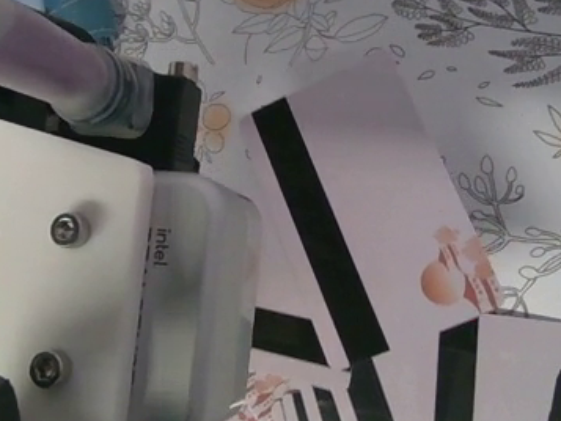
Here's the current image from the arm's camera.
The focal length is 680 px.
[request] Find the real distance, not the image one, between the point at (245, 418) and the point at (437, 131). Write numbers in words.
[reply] Thirteen centimetres.
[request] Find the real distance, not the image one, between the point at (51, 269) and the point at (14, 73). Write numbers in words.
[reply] Three centimetres.
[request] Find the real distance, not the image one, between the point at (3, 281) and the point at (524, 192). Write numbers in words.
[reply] Seventeen centimetres.
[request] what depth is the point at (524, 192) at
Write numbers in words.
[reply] Twenty-two centimetres.
